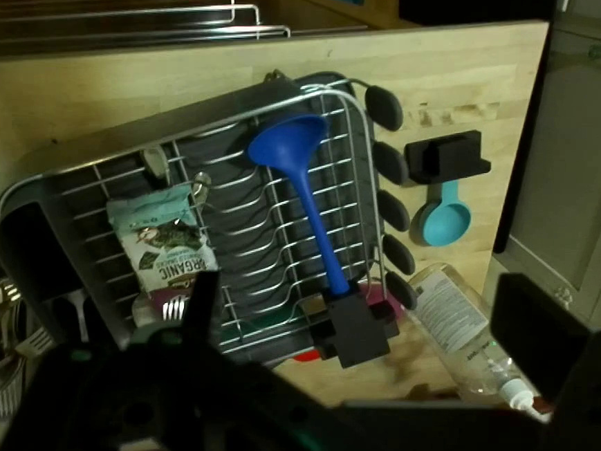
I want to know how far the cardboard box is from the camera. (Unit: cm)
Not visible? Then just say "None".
None
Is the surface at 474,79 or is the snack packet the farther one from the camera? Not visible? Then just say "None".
Between the surface at 474,79 and the snack packet, the one lying at greater depth is the surface at 474,79.
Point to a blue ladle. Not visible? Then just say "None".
315,212
